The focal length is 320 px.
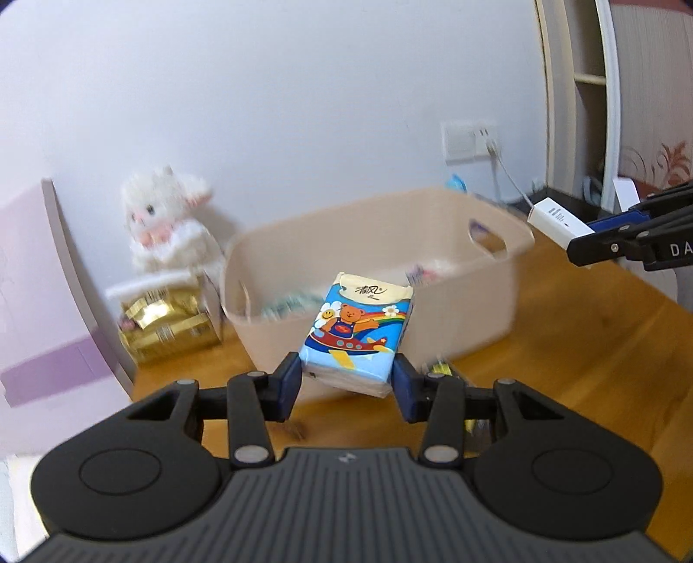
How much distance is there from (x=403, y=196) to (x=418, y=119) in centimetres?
29.9

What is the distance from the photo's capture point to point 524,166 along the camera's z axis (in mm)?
763

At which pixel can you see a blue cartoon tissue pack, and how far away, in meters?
[357, 334], 0.156 meters

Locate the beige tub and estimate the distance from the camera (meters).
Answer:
(455,312), 0.268 meters

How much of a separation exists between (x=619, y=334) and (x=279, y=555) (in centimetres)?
42.4

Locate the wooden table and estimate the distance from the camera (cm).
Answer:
(585, 338), 30.0 cm

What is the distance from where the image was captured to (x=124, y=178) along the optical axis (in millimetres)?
449

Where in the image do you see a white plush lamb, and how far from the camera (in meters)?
(167, 221), 0.419 meters

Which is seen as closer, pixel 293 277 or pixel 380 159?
pixel 293 277

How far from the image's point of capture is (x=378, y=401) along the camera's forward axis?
293 millimetres

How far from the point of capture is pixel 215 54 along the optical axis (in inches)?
16.24

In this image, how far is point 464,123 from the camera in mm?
639

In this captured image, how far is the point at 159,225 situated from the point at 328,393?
0.34m

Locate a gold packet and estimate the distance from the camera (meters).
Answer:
(167, 329), 0.365 meters

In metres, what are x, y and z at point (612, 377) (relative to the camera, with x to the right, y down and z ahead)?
(0.278, 0.099, 0.246)

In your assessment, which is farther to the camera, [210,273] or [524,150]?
[524,150]

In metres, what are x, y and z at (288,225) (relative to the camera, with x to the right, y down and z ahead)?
(-0.076, -0.072, 0.397)

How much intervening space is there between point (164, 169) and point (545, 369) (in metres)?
0.57

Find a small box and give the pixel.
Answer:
(442, 368)

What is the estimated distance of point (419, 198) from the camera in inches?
16.75

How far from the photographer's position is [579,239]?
0.17 meters

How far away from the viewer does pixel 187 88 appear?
1.392 ft

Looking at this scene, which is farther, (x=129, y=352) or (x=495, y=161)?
(x=495, y=161)
